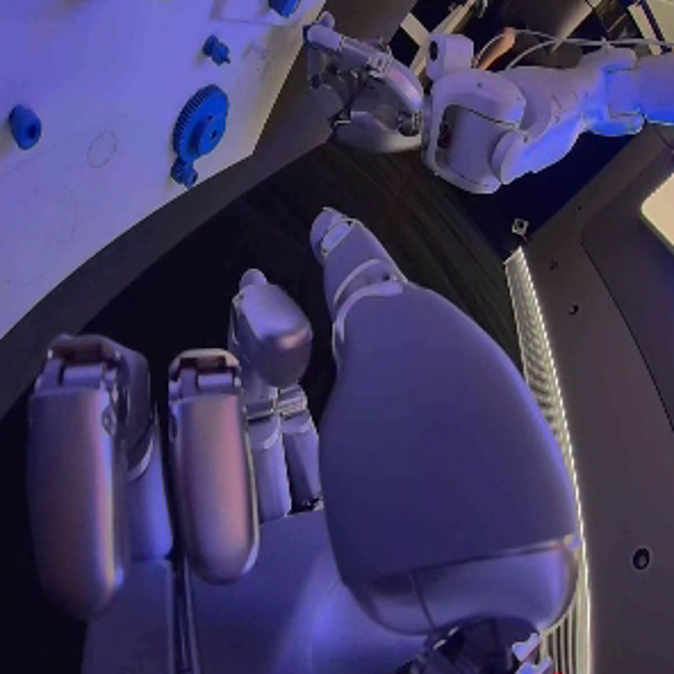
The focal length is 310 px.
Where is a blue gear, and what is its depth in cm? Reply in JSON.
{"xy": [201, 124], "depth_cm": 22.0}
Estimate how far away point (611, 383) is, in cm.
125.4
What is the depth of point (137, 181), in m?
0.21
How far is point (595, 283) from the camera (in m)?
1.66
